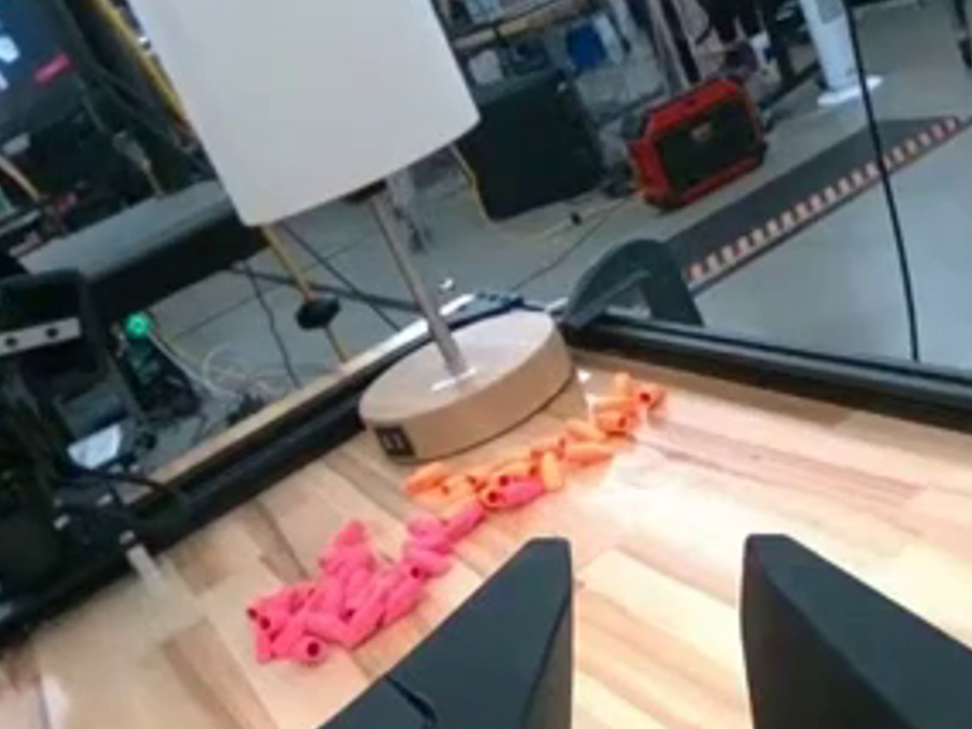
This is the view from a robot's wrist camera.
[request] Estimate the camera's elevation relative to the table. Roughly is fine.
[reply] The camera is at 10 in.
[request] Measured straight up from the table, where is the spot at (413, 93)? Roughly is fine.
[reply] Its height is 8 in.
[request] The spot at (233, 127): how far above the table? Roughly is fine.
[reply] Its height is 9 in.
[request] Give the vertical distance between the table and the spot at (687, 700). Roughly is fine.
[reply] It's 0 in up.
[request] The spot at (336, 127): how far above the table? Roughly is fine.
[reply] It's 8 in up.
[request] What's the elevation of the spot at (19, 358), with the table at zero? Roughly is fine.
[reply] It's 7 in up.
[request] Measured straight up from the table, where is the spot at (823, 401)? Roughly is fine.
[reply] Its height is 0 in.
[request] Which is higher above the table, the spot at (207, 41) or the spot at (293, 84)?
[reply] It's the spot at (207, 41).
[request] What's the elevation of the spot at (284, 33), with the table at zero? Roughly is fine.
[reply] It's 10 in up.
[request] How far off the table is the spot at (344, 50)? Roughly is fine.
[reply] It's 9 in up.
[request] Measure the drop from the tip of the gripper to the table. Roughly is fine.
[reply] I'd estimate 8 in.
